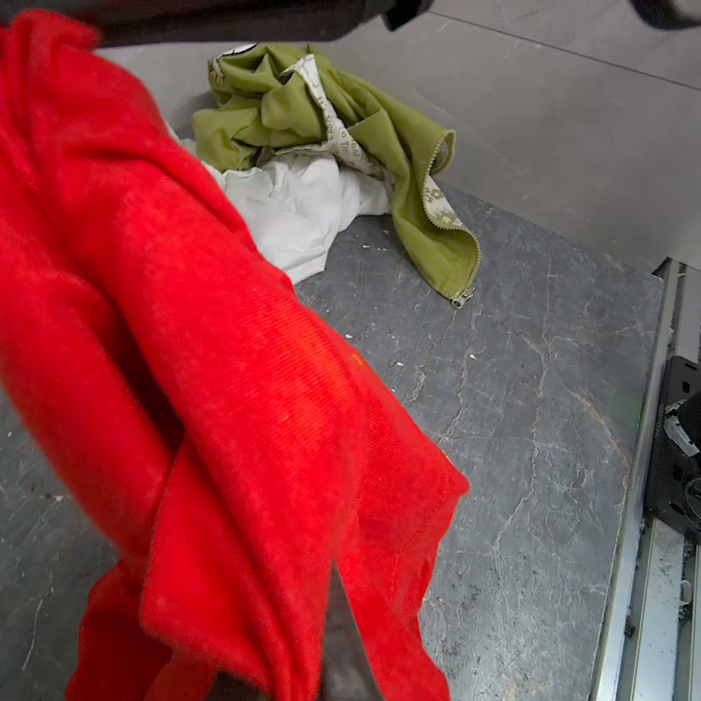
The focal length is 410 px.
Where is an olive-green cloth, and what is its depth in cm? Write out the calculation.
Pixel: (269, 115)
Edges: (208, 75), (458, 218)
Apparent size = √((458 − 208)² + (218 − 75)²) = 288 px
Physical size ≈ 35.8 cm
Distance from the camera = focal length × physical size / apparent size = 410 × 35.8 / 288 = 51.0 cm
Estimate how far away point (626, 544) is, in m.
0.312
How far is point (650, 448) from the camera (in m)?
0.368
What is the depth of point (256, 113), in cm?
50.1
